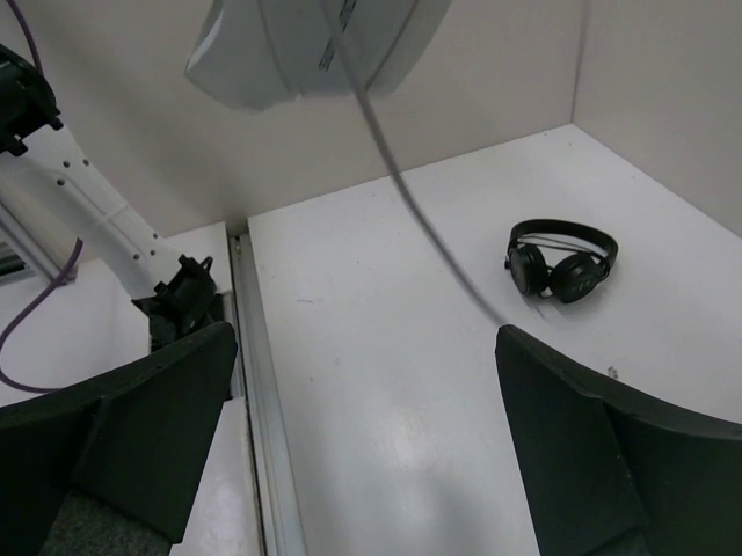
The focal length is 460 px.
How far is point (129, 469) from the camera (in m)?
0.09
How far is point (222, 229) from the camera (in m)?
0.84
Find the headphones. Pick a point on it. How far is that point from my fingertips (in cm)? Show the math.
Where the fingertips would meet: pixel (363, 333), depth ≈ 14.9 cm
Headphones: pixel (575, 277), depth ≈ 57.9 cm
Ahead = object depth - fingertip depth = 57.9 - 14.9 = 43.0 cm
Right of the fingertips ≈ 25.4 cm
Down from the fingertips ≈ -1.6 cm
Total distance = sqrt(ahead^2 + right^2 + down^2) = sqrt(43.0^2 + 25.4^2 + (-1.6)^2) = 50.0 cm
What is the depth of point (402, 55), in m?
0.20
